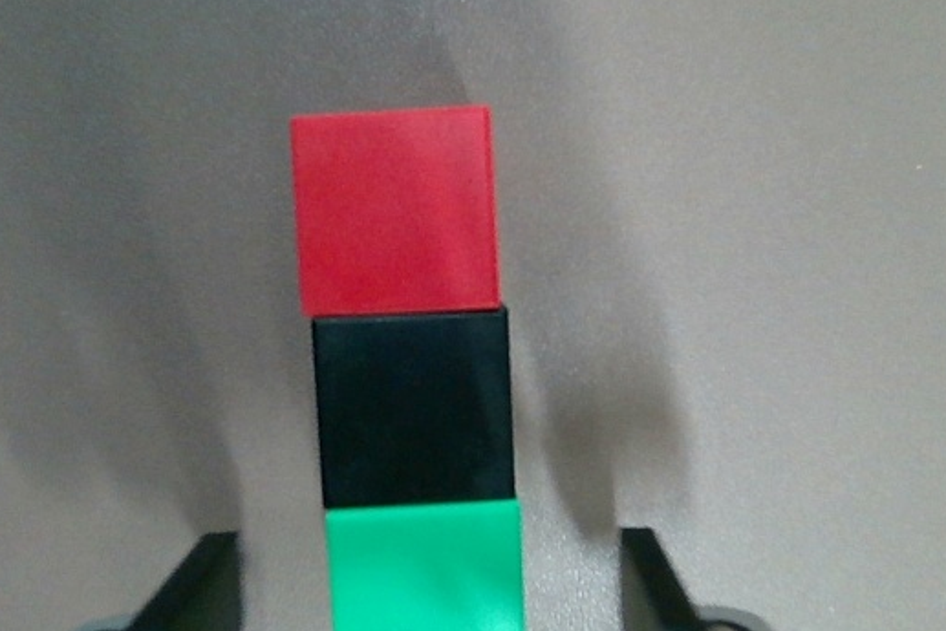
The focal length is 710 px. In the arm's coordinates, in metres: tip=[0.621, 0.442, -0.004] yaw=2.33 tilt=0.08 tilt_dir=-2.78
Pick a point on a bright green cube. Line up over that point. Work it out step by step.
Bright green cube: pixel (425, 575)
Going straight down, the gripper lands at: (429, 547)
Gap right in the image ≈ 0.000 m
Gap up in the image ≈ 0.011 m, ignoring height (the point only appears below the landing spot because of the viewpoint)
Image right, in the arm's axes = (cos(yaw), sin(yaw)) = (cos(2.33), sin(2.33)) = (-0.688, 0.725)
Image up, in the arm's axes = (-sin(yaw), cos(yaw)) = (-0.725, -0.688)
Move = gap right · image right + gap up · image up = 0.000 · (-0.688, 0.725) + 0.011 · (-0.725, -0.688) = (-0.008, -0.008) m
Target = tip + move = (0.621, 0.442) + (-0.008, -0.008) = (0.613, 0.434) m
Length of the move = √((-0.008)² + (-0.008)²) = 0.011 m
Lined up before the move (within 0.02 m)? 0.011 < 0.02, so yes
